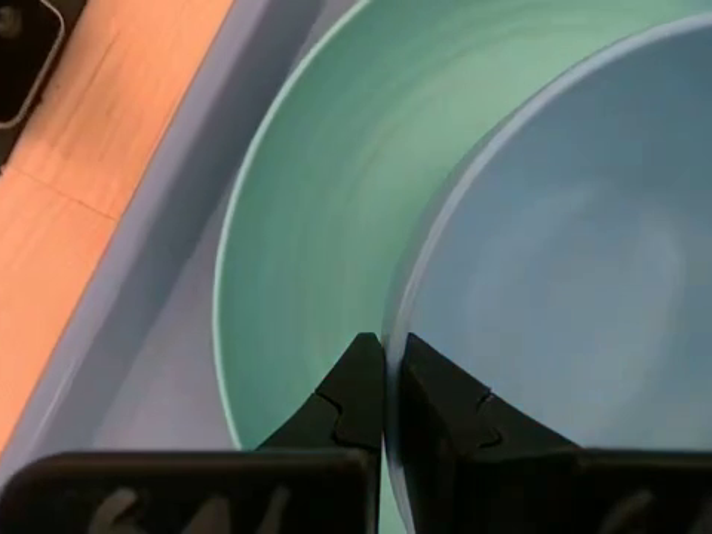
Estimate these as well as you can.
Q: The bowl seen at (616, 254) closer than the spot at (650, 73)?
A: No.
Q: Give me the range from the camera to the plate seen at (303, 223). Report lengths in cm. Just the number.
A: 16.5
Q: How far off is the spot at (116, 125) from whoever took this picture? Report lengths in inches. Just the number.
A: 6.6
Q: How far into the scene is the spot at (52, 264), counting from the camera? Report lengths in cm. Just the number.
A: 17.0
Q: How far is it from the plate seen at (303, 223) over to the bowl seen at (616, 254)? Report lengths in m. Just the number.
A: 0.099
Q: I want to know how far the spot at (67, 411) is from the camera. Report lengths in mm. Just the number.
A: 157
